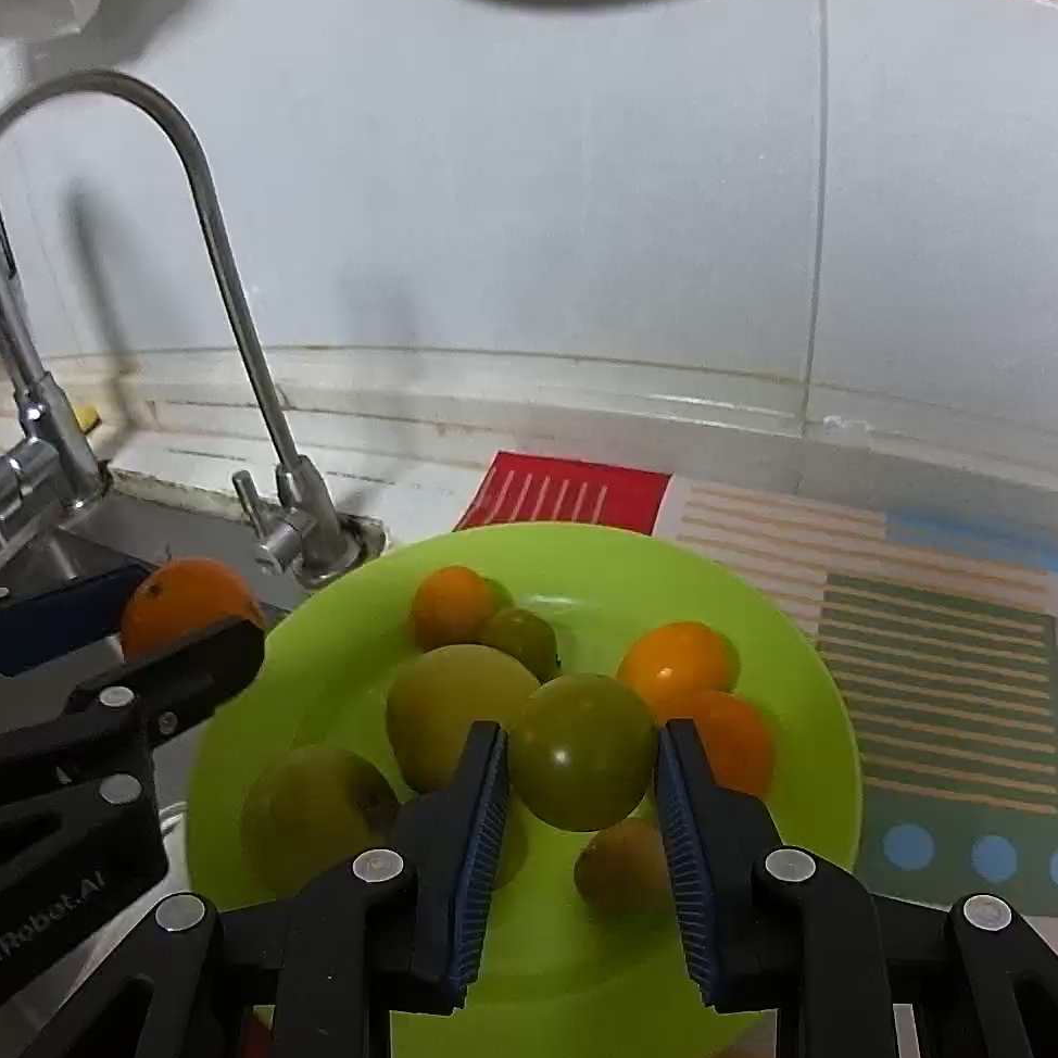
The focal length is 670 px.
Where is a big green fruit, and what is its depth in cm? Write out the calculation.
Location: (453, 706)
Opposite edges: (392, 753), (502, 653)
Apparent size = √((502 − 392)² + (753 − 653)²) = 149 px
Actual size ≈ 4.4 cm
Distance from the camera = focal length × actual size ÷ apparent size = 670 × 4.4 ÷ 149 = 19.8 cm
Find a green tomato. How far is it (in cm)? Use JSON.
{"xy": [582, 763], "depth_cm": 11.0}
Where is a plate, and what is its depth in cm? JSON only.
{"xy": [744, 603], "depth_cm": 23.9}
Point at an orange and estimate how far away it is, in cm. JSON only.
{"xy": [179, 603], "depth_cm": 14.6}
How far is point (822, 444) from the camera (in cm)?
27.8
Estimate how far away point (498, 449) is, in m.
0.342
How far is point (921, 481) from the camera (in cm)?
26.8
